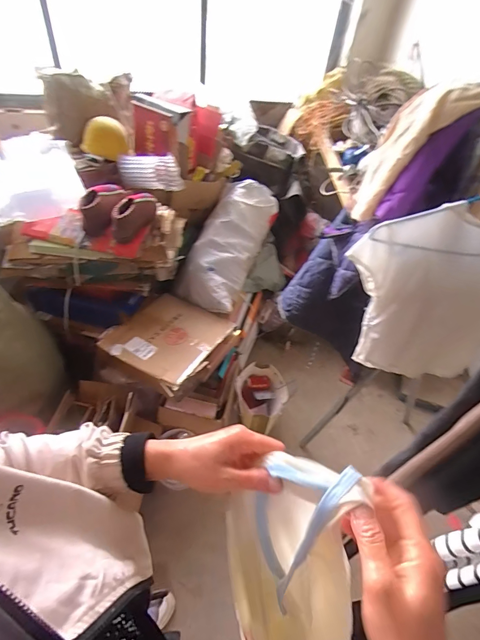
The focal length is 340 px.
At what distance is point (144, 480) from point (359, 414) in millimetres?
1443

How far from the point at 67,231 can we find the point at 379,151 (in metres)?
1.13

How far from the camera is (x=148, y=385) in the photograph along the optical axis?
1309 millimetres

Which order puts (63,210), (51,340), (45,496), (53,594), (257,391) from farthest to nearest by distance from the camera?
(257,391) > (51,340) > (63,210) > (45,496) > (53,594)

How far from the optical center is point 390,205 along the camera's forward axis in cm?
82.5

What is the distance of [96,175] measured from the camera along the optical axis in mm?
1480

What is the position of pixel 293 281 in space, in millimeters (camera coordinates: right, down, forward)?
(215, -155, 1367)

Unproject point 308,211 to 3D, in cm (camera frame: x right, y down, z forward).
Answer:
(40.2, -64.1, 200.1)

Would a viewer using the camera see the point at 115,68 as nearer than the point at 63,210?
No

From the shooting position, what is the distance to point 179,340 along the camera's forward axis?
4.632ft

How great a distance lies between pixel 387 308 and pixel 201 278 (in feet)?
2.83

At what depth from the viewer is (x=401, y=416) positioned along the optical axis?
5.800 ft

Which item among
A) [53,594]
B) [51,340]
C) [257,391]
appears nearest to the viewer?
[53,594]

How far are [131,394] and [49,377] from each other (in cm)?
37.6

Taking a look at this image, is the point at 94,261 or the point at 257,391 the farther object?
the point at 257,391

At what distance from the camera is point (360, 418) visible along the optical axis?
1633 mm

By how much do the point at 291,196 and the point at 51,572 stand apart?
1.90m

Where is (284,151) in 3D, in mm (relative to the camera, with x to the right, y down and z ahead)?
(247, -947, 1904)

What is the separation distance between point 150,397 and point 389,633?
1178mm

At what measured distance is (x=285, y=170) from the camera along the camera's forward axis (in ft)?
5.92

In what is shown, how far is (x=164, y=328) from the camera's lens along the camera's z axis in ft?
4.76

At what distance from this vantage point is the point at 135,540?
0.39 metres

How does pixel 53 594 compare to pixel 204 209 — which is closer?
pixel 53 594
